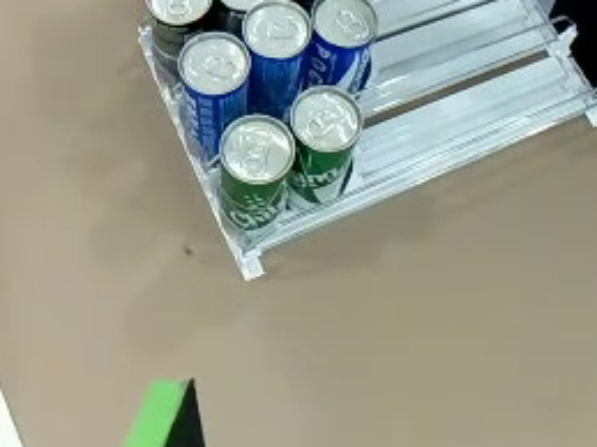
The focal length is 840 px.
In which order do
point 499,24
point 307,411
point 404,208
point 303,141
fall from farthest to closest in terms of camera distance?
point 499,24 → point 404,208 → point 307,411 → point 303,141

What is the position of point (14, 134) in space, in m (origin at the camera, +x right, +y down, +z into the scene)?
(-0.254, -0.076, 0.712)

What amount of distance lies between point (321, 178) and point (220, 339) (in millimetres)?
160

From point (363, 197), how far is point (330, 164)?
0.393 feet

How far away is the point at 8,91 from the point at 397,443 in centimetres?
45.9

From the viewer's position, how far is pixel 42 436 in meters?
0.635

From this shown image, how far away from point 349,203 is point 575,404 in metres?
0.258

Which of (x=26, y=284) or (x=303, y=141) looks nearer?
(x=303, y=141)

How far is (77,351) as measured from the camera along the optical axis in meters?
0.658

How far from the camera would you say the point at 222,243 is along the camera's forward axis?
2.273ft

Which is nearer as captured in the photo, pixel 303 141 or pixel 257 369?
pixel 303 141

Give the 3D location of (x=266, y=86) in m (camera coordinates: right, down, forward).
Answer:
(-0.026, -0.104, 0.630)

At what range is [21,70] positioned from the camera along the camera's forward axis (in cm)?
73.2

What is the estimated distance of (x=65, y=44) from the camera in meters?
0.743

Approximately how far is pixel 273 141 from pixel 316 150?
0.031 meters

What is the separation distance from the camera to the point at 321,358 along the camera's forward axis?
0.667 m

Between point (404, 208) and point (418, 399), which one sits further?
point (404, 208)

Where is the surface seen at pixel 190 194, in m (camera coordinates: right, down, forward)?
(-0.093, -0.024, 0.705)

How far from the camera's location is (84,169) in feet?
2.316

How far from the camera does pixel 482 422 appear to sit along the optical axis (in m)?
0.657

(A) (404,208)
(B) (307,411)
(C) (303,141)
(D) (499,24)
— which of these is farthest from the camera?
(D) (499,24)

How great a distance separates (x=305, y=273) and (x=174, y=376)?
138mm

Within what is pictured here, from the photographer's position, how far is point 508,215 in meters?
0.716
